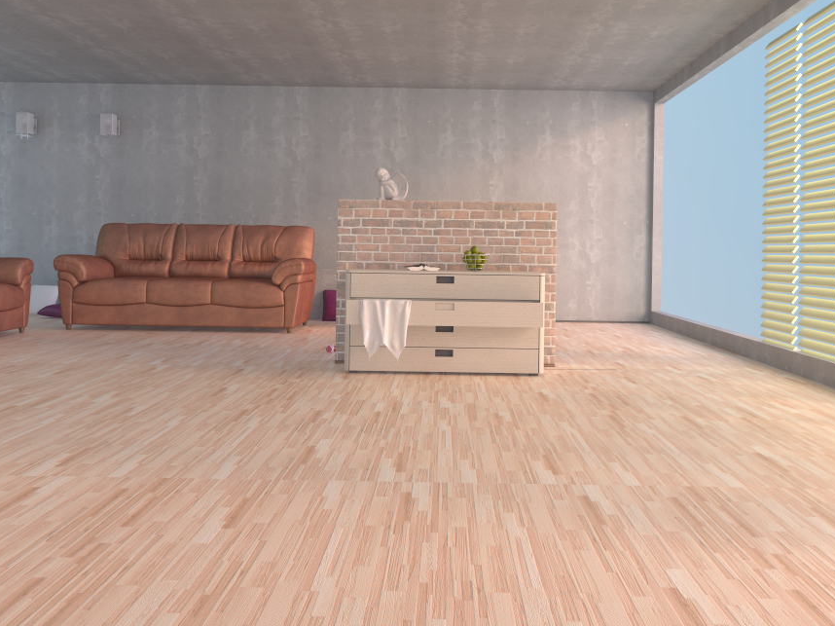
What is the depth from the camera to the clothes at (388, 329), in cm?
490.5
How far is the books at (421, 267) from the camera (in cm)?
527.7
